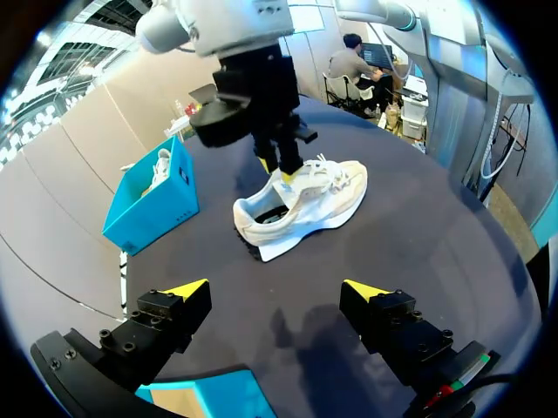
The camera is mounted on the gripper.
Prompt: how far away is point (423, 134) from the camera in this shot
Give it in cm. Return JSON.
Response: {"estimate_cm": 145.1}

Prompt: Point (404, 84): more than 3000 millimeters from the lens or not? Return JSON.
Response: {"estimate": false}

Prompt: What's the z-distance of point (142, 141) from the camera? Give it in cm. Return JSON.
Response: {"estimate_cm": 199.6}

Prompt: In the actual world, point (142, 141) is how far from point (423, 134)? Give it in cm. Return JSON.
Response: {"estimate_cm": 364.7}

